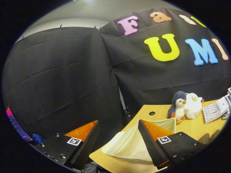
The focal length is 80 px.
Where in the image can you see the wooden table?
[194,128]

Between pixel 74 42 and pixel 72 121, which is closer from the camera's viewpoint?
pixel 72 121

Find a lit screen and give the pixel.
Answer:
(15, 124)

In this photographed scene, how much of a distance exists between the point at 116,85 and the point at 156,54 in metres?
0.61

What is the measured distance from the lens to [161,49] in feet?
1.97

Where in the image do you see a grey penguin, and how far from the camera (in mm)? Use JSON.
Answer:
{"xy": [178, 105], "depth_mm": 347}

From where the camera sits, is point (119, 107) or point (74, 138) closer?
point (74, 138)

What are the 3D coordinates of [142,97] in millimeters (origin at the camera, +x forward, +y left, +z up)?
(871, -302, -144)

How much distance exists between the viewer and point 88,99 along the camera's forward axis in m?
0.73

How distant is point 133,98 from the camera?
0.95 meters

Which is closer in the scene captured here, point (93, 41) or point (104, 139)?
point (104, 139)

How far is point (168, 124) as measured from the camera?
268 millimetres

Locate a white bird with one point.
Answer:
[193, 105]

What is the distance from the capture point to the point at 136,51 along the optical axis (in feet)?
2.51

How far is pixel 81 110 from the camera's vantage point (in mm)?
661

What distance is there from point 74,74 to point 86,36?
0.60 metres

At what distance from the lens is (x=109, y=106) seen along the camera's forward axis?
0.87 meters

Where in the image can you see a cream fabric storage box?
(131, 143)

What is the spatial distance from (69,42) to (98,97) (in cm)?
76.8

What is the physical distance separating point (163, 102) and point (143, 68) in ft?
1.53

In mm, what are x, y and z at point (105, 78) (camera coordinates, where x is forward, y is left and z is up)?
(894, 109, 103)

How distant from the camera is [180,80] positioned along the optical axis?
56.6cm
